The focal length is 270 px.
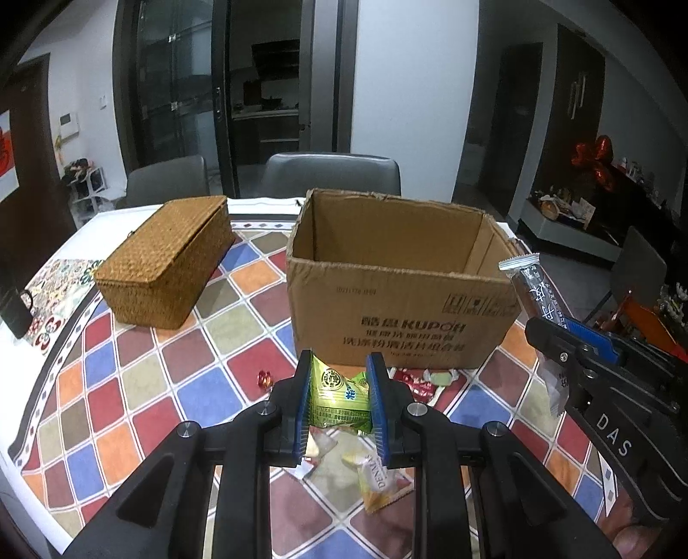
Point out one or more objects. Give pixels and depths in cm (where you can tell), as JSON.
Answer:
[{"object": "red candy", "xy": [265, 380], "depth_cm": 26.7}, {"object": "yellow packet", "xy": [380, 483], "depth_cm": 18.1}, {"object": "green snack packet", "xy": [339, 399], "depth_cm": 9.8}, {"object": "red wrapper", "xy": [415, 380]}]

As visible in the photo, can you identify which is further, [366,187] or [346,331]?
[366,187]

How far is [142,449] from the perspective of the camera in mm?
193

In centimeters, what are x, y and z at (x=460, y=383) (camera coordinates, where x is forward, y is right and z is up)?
(28.4, 14.5, -11.1)

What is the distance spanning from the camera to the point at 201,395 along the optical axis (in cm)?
25.8

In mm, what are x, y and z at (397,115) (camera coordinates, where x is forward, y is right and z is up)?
(1058, 273, 863)

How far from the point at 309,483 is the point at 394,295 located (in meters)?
0.192

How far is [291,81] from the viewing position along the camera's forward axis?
2553 mm

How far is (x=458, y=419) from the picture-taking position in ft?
0.822

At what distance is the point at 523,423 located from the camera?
0.236m

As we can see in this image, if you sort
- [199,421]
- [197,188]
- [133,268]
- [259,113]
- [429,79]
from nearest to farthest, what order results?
[199,421] < [133,268] < [197,188] < [429,79] < [259,113]

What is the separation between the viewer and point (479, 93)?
2.273m

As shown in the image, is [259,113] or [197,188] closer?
[197,188]

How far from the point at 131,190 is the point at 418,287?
1.018m

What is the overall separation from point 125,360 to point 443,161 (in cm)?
148.2

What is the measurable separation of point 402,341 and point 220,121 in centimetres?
156.4

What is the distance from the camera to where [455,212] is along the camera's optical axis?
0.991 feet

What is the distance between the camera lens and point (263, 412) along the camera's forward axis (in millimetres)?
74
